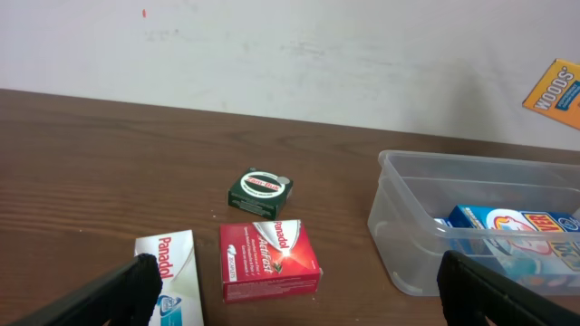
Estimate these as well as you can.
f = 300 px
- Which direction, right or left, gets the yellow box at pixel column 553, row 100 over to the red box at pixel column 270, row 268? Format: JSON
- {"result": "left"}
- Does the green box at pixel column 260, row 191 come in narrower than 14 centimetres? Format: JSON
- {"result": true}
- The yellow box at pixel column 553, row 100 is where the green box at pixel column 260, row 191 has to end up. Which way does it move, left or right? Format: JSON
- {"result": "right"}
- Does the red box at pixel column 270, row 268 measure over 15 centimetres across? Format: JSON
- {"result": false}
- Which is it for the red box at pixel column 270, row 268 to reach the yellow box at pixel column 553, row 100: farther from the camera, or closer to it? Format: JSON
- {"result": "farther"}
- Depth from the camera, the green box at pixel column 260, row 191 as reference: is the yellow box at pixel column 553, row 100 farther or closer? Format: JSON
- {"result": "farther"}
